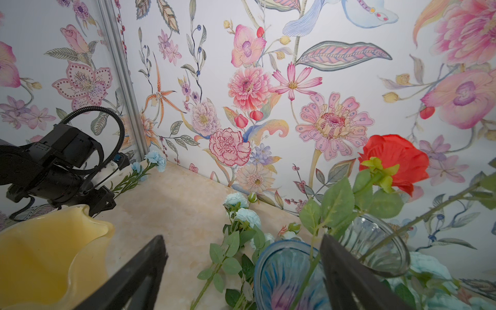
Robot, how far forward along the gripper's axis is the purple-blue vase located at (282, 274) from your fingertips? Still 6.5 cm.
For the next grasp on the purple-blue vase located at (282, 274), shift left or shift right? right
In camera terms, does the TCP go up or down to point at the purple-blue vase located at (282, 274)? Down, in the image.
